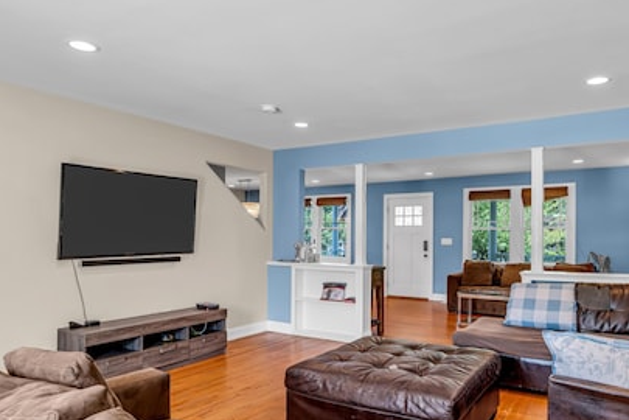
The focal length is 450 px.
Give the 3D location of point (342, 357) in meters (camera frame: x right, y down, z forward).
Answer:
(0.18, 0.92, 2.78)

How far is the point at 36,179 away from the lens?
12.4ft

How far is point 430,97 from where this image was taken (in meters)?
3.65

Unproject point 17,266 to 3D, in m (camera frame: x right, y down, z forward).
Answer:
(-2.23, 0.44, 3.66)

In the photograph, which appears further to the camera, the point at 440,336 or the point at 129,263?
the point at 440,336

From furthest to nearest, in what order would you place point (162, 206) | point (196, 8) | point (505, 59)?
point (162, 206), point (505, 59), point (196, 8)

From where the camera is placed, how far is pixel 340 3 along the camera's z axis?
2256mm

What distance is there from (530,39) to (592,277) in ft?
8.11

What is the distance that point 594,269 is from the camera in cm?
596

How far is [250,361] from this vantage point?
14.2ft

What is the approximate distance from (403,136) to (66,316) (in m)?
3.64

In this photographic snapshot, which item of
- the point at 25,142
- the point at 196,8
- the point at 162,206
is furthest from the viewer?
the point at 162,206

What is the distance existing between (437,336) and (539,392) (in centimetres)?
208

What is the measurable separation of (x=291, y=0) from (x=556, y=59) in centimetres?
173

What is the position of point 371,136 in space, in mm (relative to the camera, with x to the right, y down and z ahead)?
(668, -822, 5133)

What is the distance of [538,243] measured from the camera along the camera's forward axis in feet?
13.7

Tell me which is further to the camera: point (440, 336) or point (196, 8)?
point (440, 336)

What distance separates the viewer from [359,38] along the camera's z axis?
104 inches

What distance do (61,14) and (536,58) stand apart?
106 inches

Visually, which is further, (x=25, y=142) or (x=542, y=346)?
(x=25, y=142)

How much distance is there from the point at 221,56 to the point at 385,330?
156 inches

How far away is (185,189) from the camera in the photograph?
4733mm

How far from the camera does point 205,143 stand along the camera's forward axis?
5.12m
